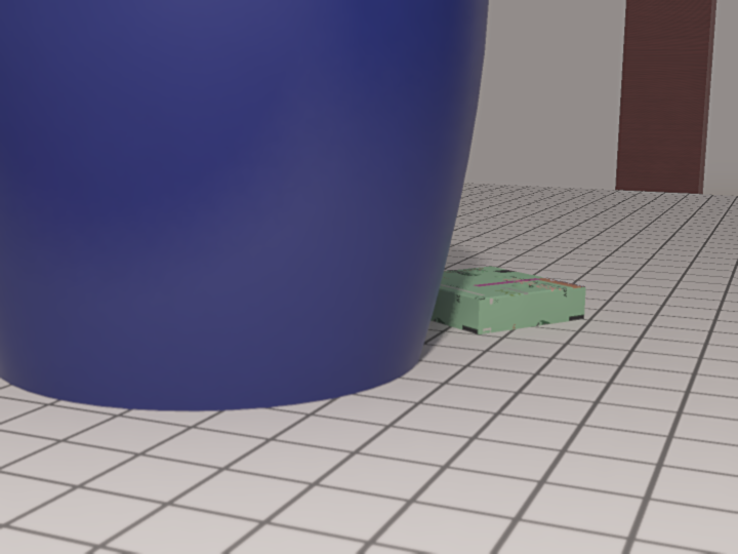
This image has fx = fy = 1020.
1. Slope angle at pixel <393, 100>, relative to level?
84 degrees
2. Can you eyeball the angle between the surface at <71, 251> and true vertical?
11 degrees
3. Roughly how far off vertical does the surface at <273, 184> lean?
10 degrees
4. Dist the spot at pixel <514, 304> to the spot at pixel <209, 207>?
7.1 in
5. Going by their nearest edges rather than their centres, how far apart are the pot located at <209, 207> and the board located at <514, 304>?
0.9 in
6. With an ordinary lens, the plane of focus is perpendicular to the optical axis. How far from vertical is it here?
10 degrees
